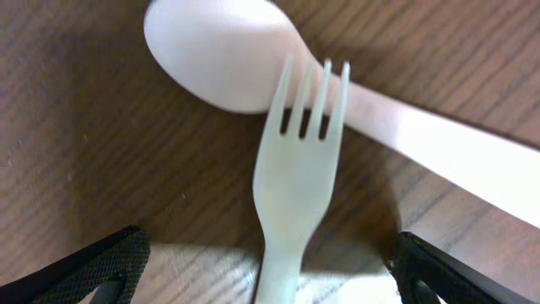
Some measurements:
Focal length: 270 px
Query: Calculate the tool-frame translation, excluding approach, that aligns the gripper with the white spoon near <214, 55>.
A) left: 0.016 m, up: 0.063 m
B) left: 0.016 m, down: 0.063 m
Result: A
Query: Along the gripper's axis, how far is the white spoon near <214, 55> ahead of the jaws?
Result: 0.017 m
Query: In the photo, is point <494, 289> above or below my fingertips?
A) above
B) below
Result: B
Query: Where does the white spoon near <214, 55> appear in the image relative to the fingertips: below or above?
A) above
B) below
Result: A
